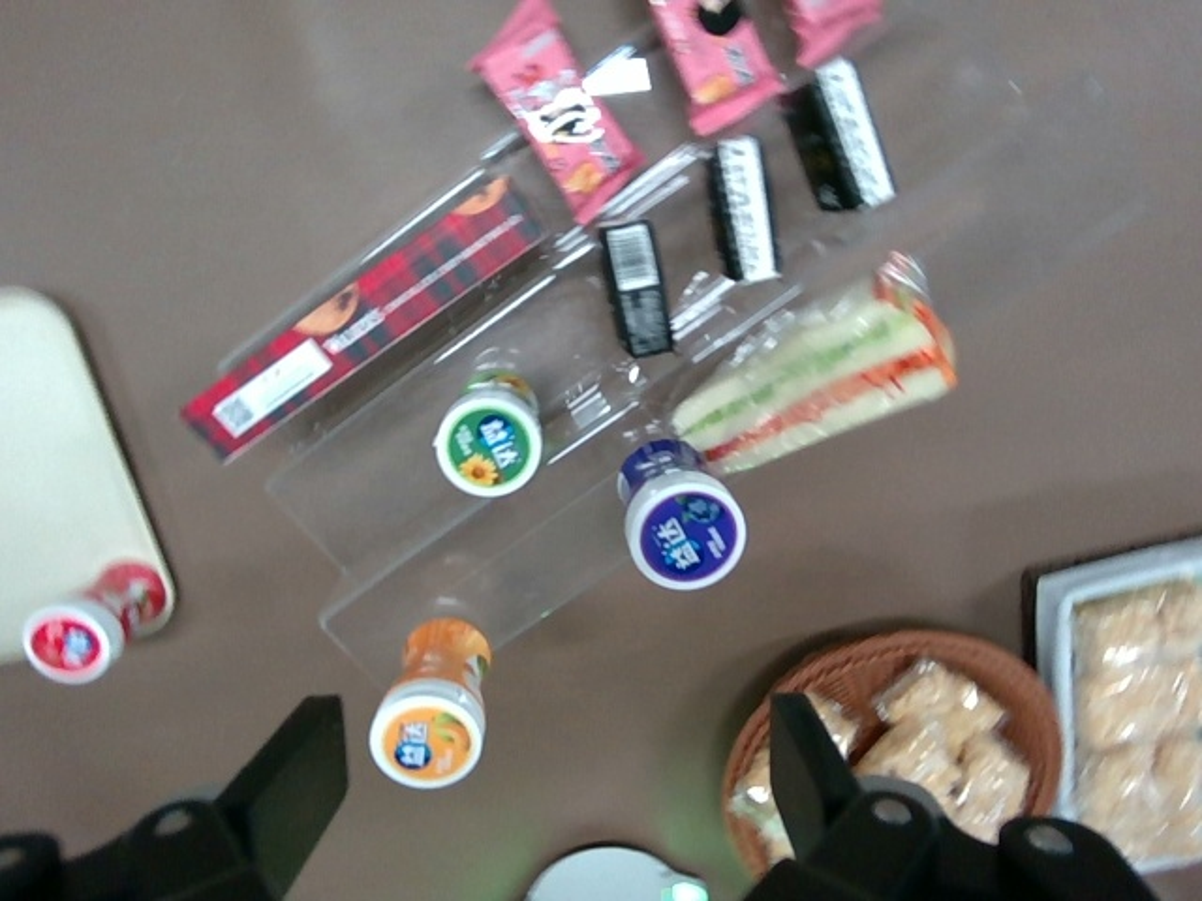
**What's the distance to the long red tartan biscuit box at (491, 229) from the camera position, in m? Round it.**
It's 0.40 m away.

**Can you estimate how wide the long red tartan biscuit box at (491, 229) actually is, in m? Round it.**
Close to 0.04 m.

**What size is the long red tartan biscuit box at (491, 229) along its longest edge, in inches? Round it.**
Around 9 in long.

